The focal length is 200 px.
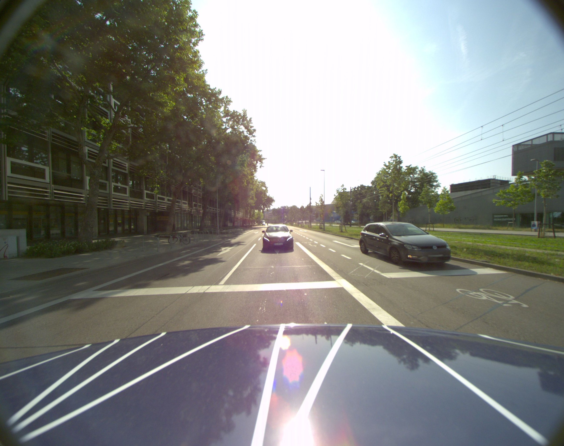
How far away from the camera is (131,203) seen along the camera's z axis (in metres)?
21.5

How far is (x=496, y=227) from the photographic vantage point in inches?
1218

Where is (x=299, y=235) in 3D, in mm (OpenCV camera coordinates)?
(1921, 1189, 23509)

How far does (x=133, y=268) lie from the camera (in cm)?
810

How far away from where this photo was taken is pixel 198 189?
41019 mm

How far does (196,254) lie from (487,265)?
1274 cm

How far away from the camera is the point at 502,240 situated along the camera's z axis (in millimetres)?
12983

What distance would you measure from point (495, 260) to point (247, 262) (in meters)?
8.96

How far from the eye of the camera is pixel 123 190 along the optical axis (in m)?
21.8

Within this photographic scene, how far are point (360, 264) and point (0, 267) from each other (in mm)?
14078

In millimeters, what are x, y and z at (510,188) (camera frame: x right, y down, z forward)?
(31975, -5089, 27856)

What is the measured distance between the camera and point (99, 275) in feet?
23.4

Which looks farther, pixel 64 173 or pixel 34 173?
pixel 64 173

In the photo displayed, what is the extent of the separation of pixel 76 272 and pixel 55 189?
12088 millimetres

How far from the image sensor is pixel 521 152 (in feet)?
100

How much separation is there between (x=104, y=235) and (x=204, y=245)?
14776 millimetres

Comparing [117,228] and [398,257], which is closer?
[398,257]

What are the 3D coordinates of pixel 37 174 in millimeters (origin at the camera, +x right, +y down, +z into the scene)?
(-17236, -3521, 13914)

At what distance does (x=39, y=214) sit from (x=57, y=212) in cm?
143

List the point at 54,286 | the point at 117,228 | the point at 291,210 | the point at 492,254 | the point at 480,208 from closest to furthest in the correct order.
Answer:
1. the point at 54,286
2. the point at 492,254
3. the point at 117,228
4. the point at 480,208
5. the point at 291,210

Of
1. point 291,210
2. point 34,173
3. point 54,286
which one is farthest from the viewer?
point 291,210

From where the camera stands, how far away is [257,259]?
936 cm

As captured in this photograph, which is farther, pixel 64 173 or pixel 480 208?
pixel 480 208
